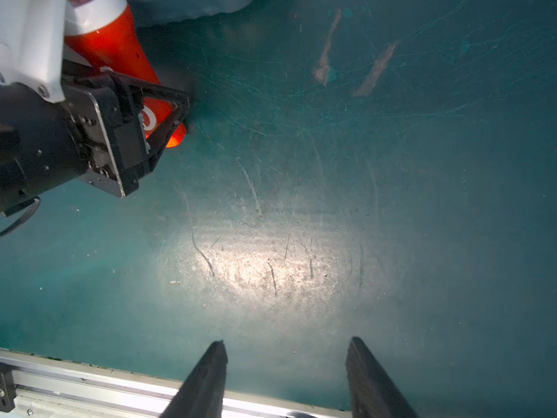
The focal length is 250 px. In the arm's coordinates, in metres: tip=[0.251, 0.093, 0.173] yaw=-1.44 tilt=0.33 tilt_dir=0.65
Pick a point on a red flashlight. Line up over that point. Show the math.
Red flashlight: pixel (113, 42)
Spot straight below the gripper: (311, 240)
Offset right in the picture ≈ -0.123 m
Offset up in the picture ≈ 0.139 m
Picture right, in the arm's axes = (cos(yaw), sin(yaw)) = (cos(-1.44), sin(-1.44)) = (0.130, -0.991)
Picture up, in the arm's axes = (-sin(yaw), cos(yaw)) = (0.991, 0.130)
Move = offset right × picture right + offset up × picture up = -0.123 × (0.130, -0.991) + 0.139 × (0.991, 0.130) = (0.122, 0.140) m
Target = tip + move = (0.251, 0.093) + (0.122, 0.140) = (0.373, 0.233) m
Length of the move = √(0.122² + 0.140²) = 0.186 m
Lined up before moving (within 0.02 m)? 0.186 ≥ 0.02, so no
